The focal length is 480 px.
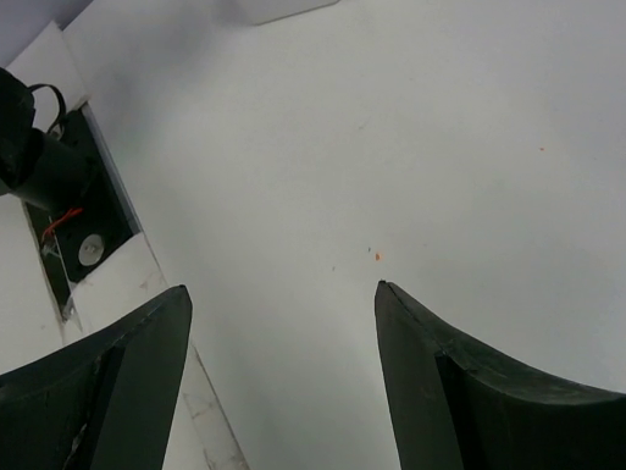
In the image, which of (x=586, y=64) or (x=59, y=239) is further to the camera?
(x=59, y=239)

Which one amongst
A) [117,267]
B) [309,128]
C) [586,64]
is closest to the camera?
[586,64]

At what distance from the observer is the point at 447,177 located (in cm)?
30.4

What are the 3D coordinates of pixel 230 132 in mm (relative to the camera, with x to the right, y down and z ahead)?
(-69, -86, 401)

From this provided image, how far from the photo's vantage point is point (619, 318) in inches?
9.40

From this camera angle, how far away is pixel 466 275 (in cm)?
27.8

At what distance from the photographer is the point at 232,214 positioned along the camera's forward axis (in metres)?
0.37

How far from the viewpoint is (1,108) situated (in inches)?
13.61

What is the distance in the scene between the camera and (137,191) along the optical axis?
425 mm

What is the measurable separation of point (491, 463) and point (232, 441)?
267 mm

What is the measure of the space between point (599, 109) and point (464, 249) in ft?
0.36

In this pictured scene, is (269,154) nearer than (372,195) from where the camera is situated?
No

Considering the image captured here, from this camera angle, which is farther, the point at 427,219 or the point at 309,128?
the point at 309,128

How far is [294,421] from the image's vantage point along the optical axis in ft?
0.95

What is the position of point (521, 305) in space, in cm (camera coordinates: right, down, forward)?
(11.1, 3.8, 26.0)

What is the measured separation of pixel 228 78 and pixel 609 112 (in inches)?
11.57

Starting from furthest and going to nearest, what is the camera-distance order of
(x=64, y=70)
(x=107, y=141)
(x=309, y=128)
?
(x=64, y=70), (x=107, y=141), (x=309, y=128)

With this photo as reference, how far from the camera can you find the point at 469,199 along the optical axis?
0.29 metres

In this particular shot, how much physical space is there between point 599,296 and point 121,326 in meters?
0.23

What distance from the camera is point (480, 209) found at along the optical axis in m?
0.29

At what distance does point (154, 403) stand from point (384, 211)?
0.23 meters

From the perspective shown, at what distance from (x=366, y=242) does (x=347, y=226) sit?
19 millimetres

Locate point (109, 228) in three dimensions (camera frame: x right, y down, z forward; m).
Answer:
(-0.178, -0.005, 0.415)
